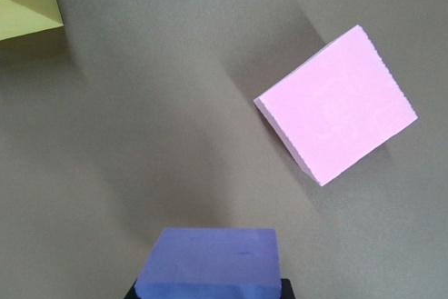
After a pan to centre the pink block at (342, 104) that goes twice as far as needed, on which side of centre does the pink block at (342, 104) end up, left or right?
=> left
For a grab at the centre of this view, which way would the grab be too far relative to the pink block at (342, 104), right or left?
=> left
